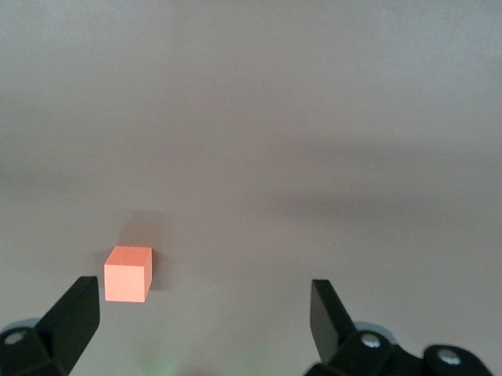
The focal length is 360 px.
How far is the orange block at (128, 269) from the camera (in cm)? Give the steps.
Actual span ≈ 8.4 cm
Opposite edges: (128, 246), (128, 301)
Apparent span = 301 - 246 = 55 px
Depth = focal length * actual span / apparent span = 360 * 8.4 / 55 = 55.0 cm
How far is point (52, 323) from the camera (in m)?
0.117
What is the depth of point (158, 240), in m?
0.591
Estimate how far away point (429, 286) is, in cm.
62.6
